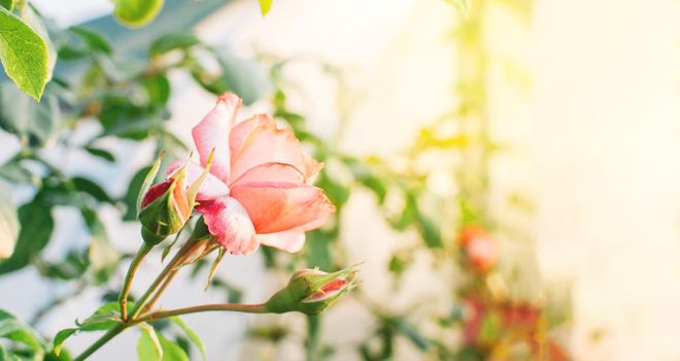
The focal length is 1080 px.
the pink rose at (x=255, y=182) depth estimate: 441 millimetres
the green stem at (x=203, y=309) depth estimate: 476 millimetres
range to pixel (x=294, y=185): 434 millimetres
farther object (the rose bud at (x=312, y=291) | pixel (x=47, y=113)): pixel (x=47, y=113)
camera depth of the pale pink petal at (x=283, y=205): 436 millimetres
